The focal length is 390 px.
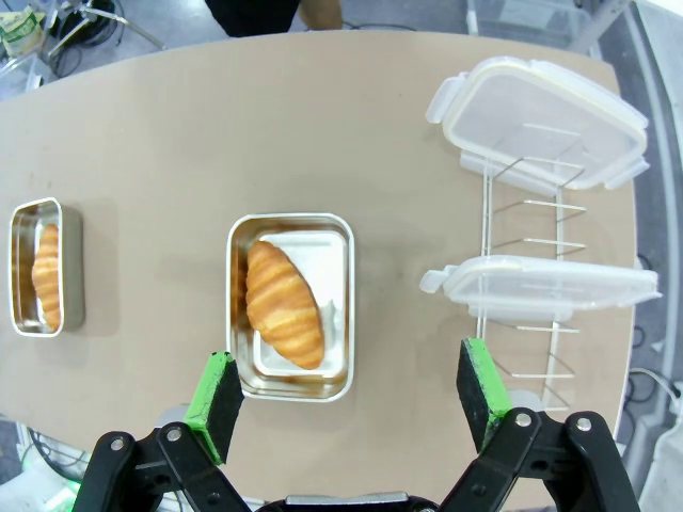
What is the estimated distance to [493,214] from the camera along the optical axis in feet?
1.339

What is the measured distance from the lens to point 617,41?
1208mm

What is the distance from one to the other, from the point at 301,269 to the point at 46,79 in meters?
2.068

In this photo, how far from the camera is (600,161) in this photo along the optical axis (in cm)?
31.9

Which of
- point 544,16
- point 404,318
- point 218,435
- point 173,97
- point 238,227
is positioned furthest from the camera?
point 544,16

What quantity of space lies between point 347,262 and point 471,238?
5.45 inches

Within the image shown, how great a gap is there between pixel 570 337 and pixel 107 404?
60.8cm

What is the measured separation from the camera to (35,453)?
1.989ft

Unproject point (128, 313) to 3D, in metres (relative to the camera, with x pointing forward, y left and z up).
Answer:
(0.449, 0.275, -0.062)

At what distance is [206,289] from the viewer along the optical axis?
438 mm

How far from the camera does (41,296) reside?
16.79 inches

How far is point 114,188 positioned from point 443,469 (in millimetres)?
550

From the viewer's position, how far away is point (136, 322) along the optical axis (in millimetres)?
448

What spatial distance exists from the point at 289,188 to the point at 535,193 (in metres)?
0.281

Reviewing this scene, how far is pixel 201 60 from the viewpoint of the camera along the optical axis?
44.6 cm

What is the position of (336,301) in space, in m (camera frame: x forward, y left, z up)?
(0.422, 0.005, -0.039)

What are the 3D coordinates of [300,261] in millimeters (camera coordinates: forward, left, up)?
(425, 45, 4)

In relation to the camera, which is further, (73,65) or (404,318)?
(73,65)

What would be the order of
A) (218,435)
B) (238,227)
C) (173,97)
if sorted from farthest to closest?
1. (173,97)
2. (238,227)
3. (218,435)

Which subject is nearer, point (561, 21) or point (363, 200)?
point (363, 200)

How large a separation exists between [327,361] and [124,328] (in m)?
0.270

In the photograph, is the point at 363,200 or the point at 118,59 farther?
the point at 118,59

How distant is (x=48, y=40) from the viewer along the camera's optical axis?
1.387 m
